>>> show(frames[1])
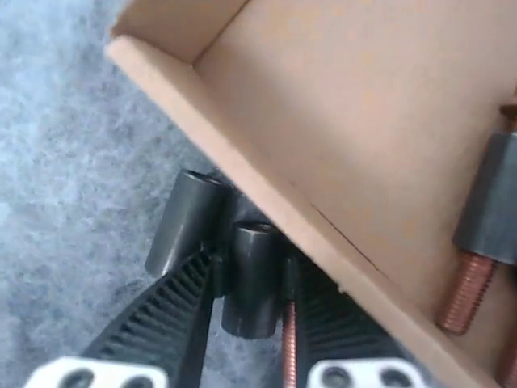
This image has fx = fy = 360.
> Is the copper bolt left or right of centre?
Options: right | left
right
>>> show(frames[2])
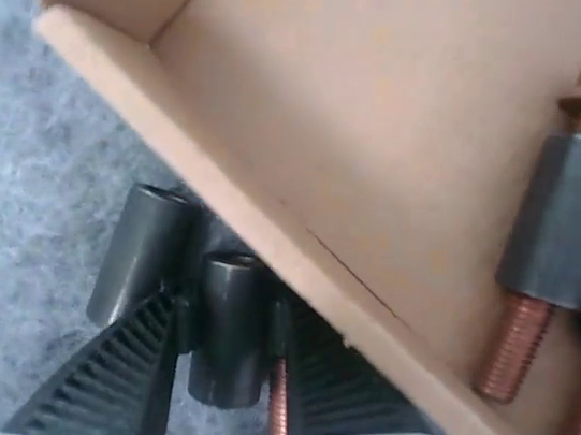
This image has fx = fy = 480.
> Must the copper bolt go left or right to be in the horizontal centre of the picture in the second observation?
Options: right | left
left
